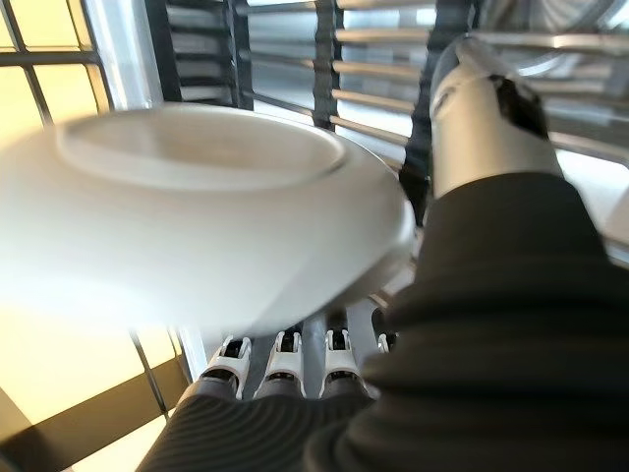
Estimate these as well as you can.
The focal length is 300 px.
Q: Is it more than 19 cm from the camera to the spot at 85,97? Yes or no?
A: Yes.
